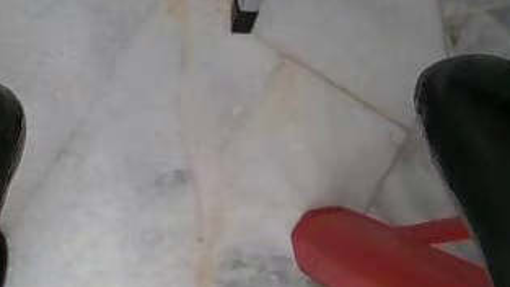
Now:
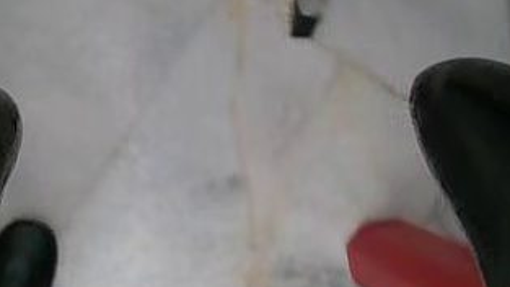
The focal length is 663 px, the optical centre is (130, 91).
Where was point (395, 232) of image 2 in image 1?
[337, 220]
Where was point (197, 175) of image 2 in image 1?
[144, 170]
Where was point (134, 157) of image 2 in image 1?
[81, 155]
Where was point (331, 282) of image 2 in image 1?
[277, 271]
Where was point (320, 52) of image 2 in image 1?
[260, 47]
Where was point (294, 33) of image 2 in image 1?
[234, 29]
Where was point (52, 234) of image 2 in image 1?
[2, 234]
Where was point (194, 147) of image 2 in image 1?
[140, 143]
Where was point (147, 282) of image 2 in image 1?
[98, 279]
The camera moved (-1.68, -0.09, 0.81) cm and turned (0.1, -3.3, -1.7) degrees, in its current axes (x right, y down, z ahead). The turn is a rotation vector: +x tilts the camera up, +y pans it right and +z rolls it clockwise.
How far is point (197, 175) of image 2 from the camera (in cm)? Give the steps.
Match in image 1: (144, 170)
Lens distortion: small
Without the rotation = (144, 170) rotated by (-0.1, 3.3, 1.7) degrees = (180, 172)
Shift in x = 180 - 197 = -17 px
Pixels from centre = 180 - 130 = 50 px
Depth = (focal length · move right - pixels from centre · move ahead) / shift = (663 · (-1.68) - 50 · 0.81) / (-17) = (-1113.84 - 40.5) / (-17) = -1154.34 / (-17) = 67.9 cm
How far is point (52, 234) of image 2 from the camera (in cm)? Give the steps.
Match in image 1: (2, 234)
Lens distortion: small
Without the rotation = (2, 234) rotated by (-0.1, 3.3, 1.7) degrees = (37, 231)
Shift in x = 37 - 52 = -15 px
Pixels from centre = 37 - 130 = -93 px
Depth = (focal length · move right - pixels from centre · move ahead) / shift = (663 · (-1.68) - (-93) · 0.81) / (-15) = (-1113.84 - (-75.33)) / (-15) = -1038.51 / (-15) = 69.2 cm
